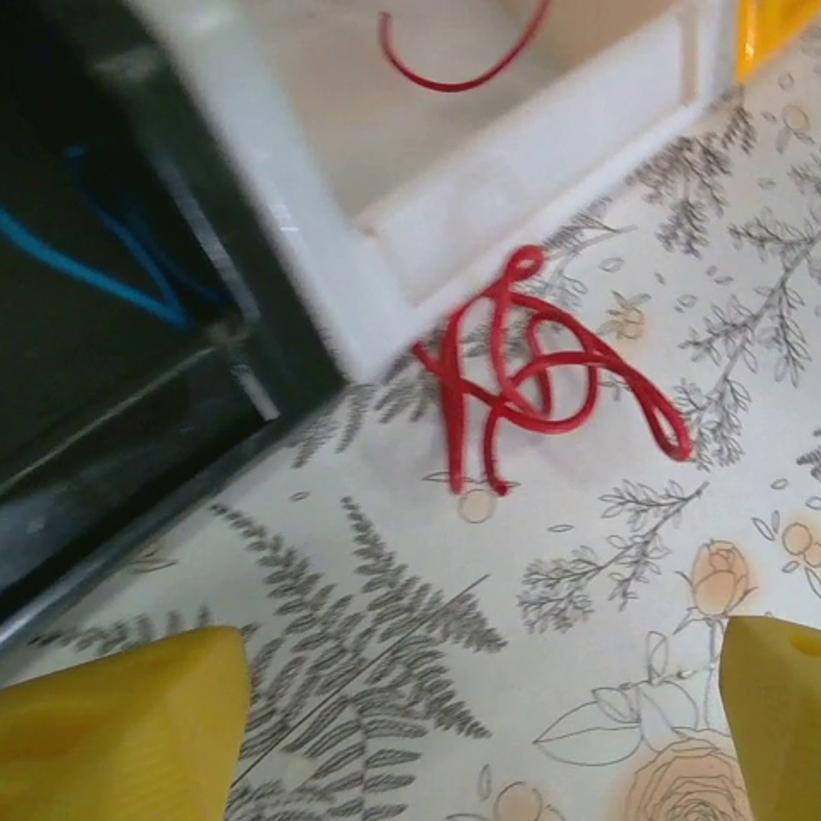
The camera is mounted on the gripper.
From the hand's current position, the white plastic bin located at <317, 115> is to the left.
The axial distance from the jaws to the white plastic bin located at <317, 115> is 11 cm.
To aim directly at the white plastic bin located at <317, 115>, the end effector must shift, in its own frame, up.
